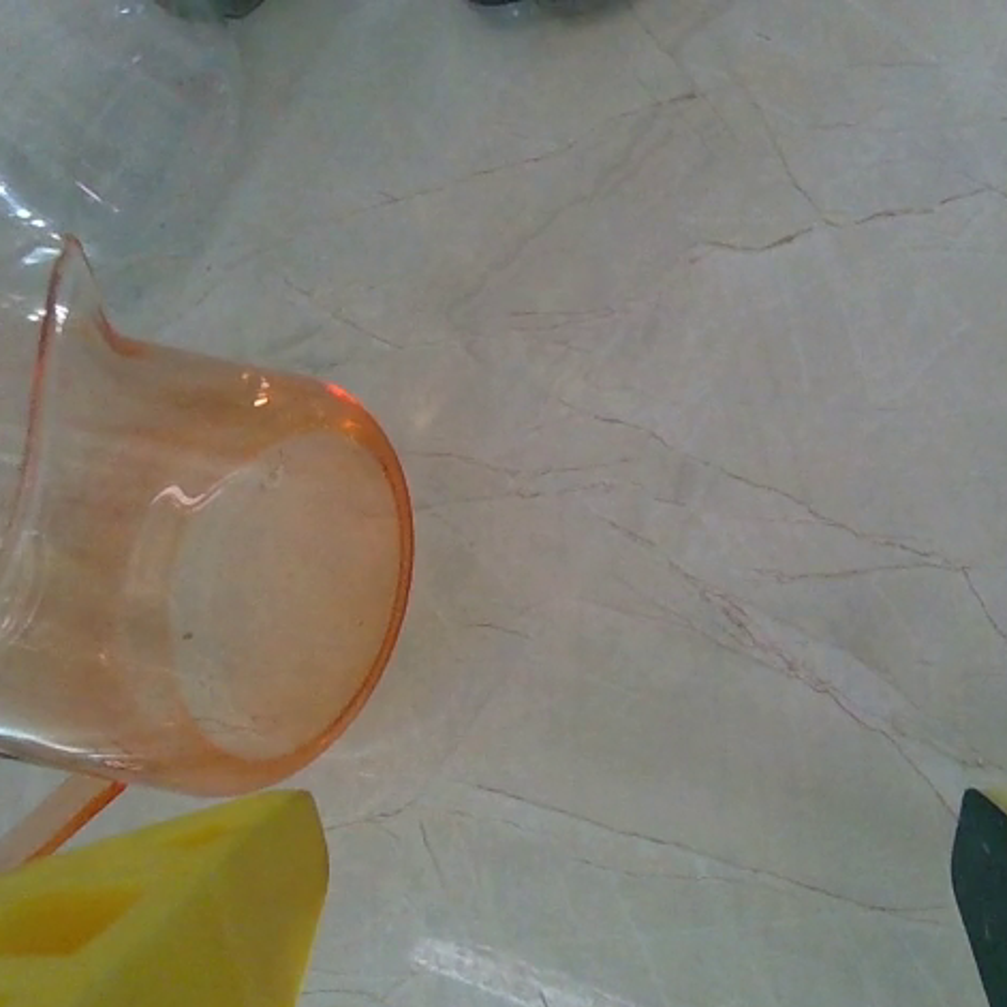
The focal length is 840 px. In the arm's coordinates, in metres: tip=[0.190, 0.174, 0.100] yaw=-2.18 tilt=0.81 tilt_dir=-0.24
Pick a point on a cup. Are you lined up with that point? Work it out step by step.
Cup: pixel (182, 529)
Spot straight below the gripper: (798, 798)
Gap right in the image ≈ -0.186 m
Gap up in the image ≈ 0.078 m
Image right, in the arm's axes = (cos(yaw), sin(yaw)) = (cos(-2.18), sin(-2.18)) = (-0.572, -0.820)
Image up, in the arm's axes = (-sin(yaw), cos(yaw)) = (0.820, -0.572)
Move = gap right · image right + gap up · image up = -0.186 · (-0.572, -0.820) + 0.078 · (0.820, -0.572) = (0.170, 0.108) m
Target = tip + move = (0.190, 0.174) + (0.170, 0.108) = (0.360, 0.282) m
Distance to move = √(0.170² + 0.108²) = 0.201 m
Lined up (within 0.02 m)? 0.201 ≥ 0.02, so no
